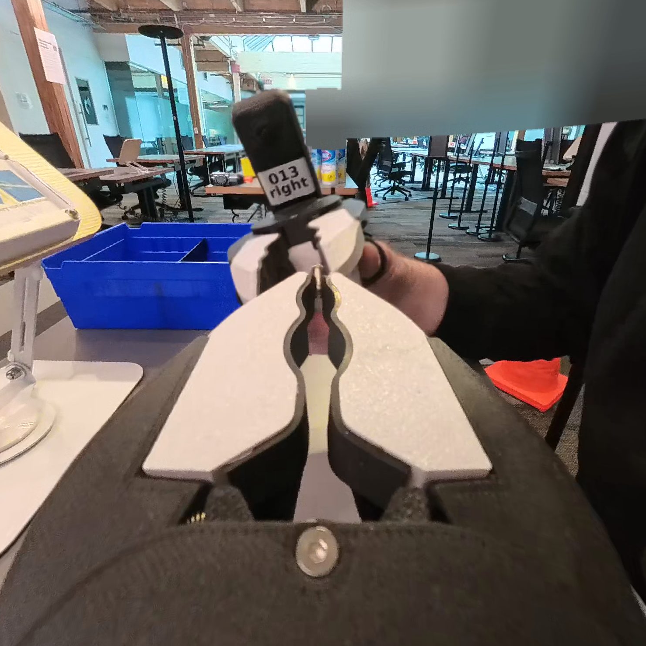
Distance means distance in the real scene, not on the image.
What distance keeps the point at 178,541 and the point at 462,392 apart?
61 millimetres

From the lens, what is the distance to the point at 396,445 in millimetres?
69

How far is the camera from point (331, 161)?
1729 millimetres

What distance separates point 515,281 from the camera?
1.248 feet

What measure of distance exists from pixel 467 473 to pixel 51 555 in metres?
0.067

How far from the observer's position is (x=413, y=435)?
0.070 metres

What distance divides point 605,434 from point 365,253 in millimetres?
227

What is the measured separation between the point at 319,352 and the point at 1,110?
6594mm

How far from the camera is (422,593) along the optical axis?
0.047 meters

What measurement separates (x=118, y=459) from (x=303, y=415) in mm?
35

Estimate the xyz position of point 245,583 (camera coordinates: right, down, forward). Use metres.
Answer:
(-0.010, 0.034, 0.048)

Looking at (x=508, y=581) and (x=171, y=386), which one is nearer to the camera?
(x=508, y=581)

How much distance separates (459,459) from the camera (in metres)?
0.066

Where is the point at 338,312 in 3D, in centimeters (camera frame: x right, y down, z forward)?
(0.4, -0.4, 10.4)

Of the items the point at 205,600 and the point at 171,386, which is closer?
the point at 205,600

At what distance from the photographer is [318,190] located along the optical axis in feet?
0.932

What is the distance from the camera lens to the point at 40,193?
1.053ft

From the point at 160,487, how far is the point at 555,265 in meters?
0.416

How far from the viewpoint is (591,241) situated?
0.334 meters

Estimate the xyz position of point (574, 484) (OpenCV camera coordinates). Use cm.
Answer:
(4.4, 2.8, 6.3)
